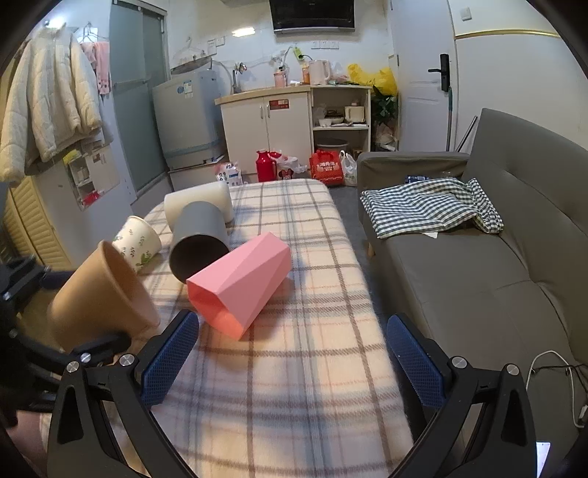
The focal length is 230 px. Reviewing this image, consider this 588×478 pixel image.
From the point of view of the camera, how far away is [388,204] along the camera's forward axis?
0.736 meters

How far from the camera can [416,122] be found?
1370 mm

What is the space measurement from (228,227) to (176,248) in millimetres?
140

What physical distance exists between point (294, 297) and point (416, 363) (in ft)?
0.526

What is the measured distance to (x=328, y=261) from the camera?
0.264 m

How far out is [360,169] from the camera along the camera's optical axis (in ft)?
2.892

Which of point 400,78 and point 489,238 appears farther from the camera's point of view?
point 400,78

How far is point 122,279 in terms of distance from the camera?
0.164 metres

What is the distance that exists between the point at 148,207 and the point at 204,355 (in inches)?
68.63

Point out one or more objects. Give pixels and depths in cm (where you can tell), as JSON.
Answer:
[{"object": "pink faceted cup", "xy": [239, 283], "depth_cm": 17.1}, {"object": "grey cup", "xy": [200, 239], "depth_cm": 22.8}, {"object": "grey sofa", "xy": [496, 257]}, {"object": "white cup", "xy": [183, 196], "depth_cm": 30.3}, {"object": "plaid tablecloth", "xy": [294, 386], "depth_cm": 15.2}, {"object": "checked cloth", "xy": [430, 206], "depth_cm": 66.9}]

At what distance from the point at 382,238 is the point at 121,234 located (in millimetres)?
658

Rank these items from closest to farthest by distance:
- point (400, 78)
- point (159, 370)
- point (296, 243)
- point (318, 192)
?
point (159, 370), point (296, 243), point (318, 192), point (400, 78)

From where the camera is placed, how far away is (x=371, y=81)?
1.441 meters

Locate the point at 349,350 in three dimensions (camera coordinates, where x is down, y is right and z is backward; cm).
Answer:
(8.7, 4.6, -17.2)

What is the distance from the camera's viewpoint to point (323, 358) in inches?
6.66

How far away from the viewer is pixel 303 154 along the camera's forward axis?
172.8 cm

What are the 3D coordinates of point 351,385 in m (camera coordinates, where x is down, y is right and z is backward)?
(0.106, 0.044, -0.147)
